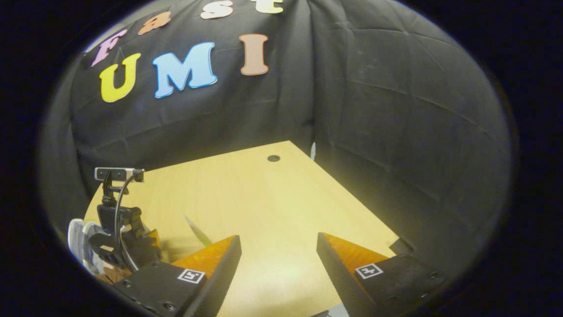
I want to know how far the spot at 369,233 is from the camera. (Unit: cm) 30.6
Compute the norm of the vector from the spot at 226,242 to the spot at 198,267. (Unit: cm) 5.2
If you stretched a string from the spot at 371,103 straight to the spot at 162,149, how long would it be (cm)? 113.3
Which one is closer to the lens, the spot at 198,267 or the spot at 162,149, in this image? spot at 198,267
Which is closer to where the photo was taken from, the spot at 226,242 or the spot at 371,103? spot at 226,242
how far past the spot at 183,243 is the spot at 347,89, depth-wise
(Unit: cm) 45.4
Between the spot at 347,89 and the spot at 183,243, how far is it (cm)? 99.7
